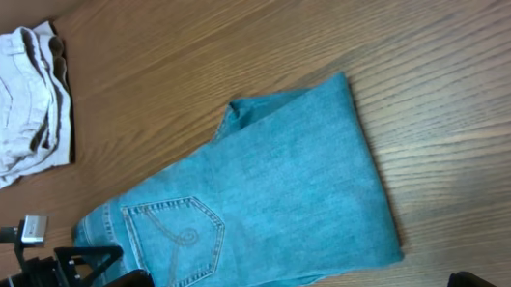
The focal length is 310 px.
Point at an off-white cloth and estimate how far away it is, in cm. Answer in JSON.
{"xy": [30, 88], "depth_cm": 55.6}
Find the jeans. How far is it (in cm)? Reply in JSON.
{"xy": [260, 217], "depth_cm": 36.7}
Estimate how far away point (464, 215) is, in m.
0.32
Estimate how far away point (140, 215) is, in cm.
44.5
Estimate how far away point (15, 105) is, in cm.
57.1
